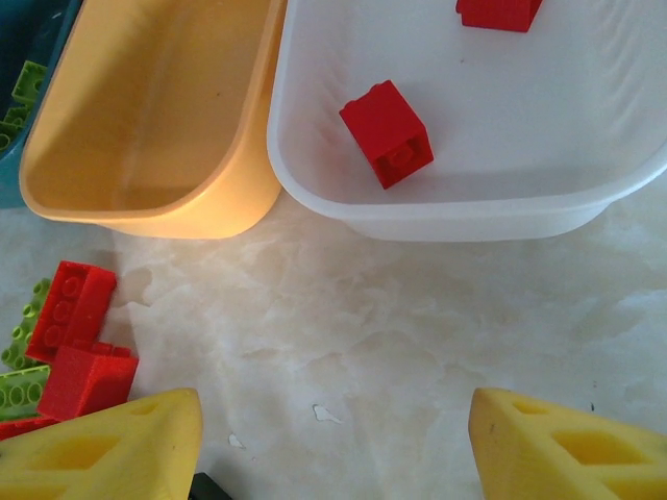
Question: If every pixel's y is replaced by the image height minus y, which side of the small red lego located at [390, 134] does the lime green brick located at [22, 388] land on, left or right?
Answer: Left

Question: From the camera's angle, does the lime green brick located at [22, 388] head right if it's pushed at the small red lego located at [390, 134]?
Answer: Yes

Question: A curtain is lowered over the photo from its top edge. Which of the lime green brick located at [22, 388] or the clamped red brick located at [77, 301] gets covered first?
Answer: The clamped red brick

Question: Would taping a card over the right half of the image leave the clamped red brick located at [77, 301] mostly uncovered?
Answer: Yes

